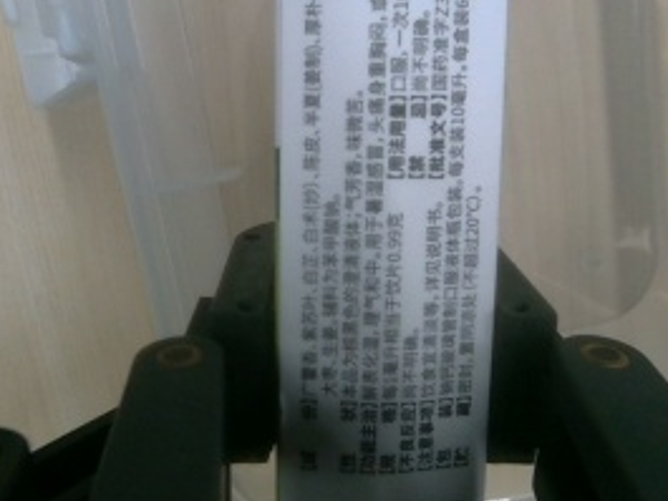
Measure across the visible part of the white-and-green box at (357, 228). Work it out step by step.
True size ≈ 2.8 cm
Endpoints: (278, 228), (498, 230)
Size in pixels = √((498 − 278)² + (230 − 228)²) = 220 px
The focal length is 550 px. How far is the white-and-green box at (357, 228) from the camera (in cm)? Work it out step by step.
Depth = focal length × true size ÷ size in pixels = 550 × 2.8 ÷ 220 = 7.0 cm
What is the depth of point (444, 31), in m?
0.066
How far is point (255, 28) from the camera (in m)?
0.207
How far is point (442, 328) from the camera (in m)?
0.071
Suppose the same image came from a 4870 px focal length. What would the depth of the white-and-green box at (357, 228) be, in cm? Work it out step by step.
Depth = focal length × true size ÷ size in pixels = 4870 × 2.8 ÷ 220 = 62.0 cm
